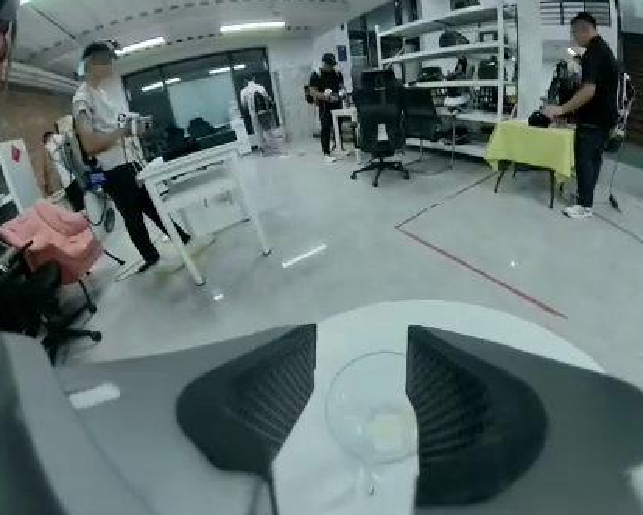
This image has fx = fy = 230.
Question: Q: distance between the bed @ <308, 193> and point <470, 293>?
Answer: Not in this picture.

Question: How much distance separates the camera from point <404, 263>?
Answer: About 1.35 meters.

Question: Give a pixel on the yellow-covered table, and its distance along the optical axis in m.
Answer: <531, 148>, 1.26 meters

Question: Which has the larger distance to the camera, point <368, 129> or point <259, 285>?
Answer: Point <368, 129>.

